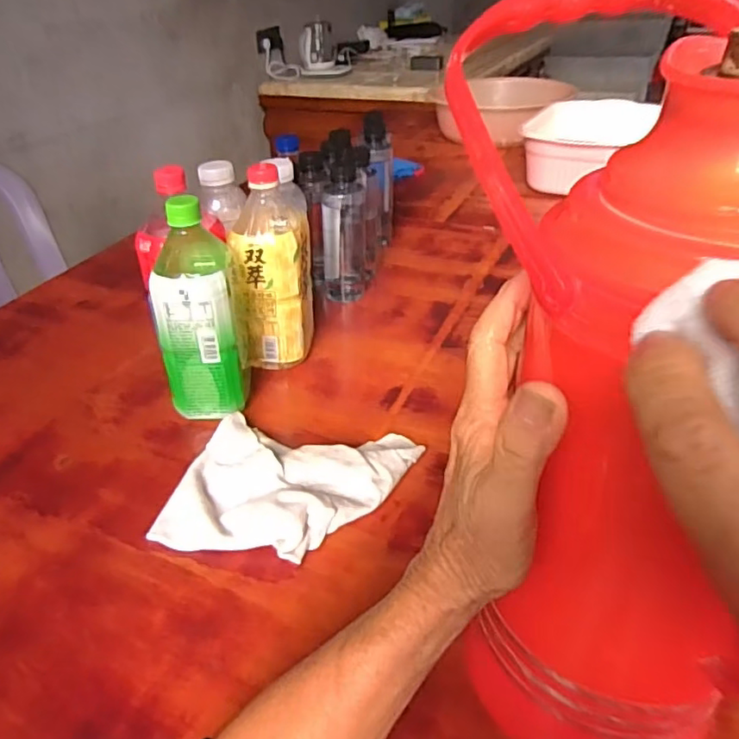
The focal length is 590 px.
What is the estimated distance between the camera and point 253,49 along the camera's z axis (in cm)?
241.6

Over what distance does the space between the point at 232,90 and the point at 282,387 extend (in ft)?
7.097

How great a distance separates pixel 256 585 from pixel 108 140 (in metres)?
2.044

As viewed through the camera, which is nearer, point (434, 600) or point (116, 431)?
point (434, 600)

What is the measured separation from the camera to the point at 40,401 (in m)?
0.612

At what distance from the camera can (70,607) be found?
0.421m

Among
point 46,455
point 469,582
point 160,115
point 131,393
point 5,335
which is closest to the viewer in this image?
point 469,582

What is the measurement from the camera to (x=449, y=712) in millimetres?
380

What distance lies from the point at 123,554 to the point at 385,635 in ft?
0.927

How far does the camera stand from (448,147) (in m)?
1.423

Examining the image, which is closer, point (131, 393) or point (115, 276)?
point (131, 393)

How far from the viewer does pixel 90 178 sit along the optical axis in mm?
1982

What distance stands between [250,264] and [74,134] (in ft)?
5.697

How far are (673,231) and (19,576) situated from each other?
489mm

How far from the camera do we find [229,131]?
242.2 cm

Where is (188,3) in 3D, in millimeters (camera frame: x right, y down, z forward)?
(-681, -1376, 2066)

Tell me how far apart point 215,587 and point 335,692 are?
0.194 meters

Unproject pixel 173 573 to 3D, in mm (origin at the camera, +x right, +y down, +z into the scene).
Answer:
(-152, 156, 442)

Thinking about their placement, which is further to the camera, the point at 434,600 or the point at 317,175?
the point at 317,175

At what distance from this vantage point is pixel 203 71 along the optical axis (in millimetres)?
2198

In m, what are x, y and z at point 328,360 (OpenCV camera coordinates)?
(-0.052, -0.012, 0.685)

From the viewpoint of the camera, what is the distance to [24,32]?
162.0 centimetres

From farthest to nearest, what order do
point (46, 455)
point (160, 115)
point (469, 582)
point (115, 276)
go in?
point (160, 115) > point (115, 276) > point (46, 455) > point (469, 582)
